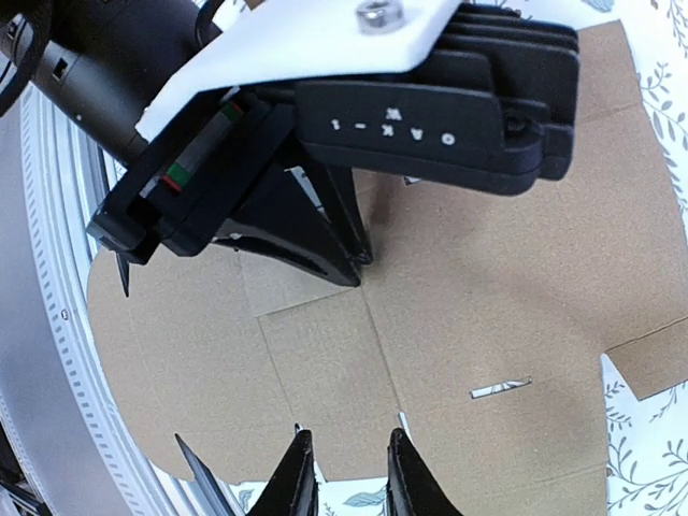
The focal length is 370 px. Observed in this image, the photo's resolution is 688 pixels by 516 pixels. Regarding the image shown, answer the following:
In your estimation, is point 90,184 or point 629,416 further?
point 90,184

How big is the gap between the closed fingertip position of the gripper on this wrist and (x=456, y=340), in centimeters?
8.5

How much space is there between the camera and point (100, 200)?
0.240 m

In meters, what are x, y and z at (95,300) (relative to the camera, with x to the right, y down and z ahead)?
(-0.203, 0.036, 0.249)

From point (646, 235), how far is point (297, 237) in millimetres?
153

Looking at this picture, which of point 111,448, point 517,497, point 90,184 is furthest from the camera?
point 111,448

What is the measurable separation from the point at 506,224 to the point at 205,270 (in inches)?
6.44

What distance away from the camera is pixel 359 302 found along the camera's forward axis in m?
0.175

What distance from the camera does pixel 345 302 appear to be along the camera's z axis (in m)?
0.177

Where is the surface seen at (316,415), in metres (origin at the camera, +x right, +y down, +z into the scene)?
(-0.016, 0.087, 0.188)

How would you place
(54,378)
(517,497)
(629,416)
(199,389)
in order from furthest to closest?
(54,378) > (199,389) > (517,497) > (629,416)

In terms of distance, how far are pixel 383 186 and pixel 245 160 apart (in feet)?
0.282

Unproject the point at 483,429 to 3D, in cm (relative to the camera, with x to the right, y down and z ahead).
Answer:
(6.8, 8.6, 15.9)

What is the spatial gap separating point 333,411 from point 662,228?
0.622ft

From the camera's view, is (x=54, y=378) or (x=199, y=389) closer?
(x=199, y=389)

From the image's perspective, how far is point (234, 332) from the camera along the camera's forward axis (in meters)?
0.201

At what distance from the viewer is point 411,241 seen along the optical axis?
0.541 feet

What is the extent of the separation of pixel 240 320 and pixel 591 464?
0.210 meters

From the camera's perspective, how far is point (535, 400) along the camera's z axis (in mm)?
150

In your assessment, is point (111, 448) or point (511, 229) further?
point (111, 448)

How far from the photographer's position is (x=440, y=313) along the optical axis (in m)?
0.163

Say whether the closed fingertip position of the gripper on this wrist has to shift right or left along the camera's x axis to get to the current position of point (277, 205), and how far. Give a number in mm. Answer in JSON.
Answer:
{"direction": "left", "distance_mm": 21}

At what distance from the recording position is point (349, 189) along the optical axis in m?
0.136

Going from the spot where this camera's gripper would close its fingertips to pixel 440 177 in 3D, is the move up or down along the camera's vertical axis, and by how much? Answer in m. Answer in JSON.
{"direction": "up", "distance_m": 0.066}

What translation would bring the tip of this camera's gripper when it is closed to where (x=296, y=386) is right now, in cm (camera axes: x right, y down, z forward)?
(-2.8, 1.8, 9.7)

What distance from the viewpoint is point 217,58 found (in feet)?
0.203

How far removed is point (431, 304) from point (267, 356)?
0.094 meters
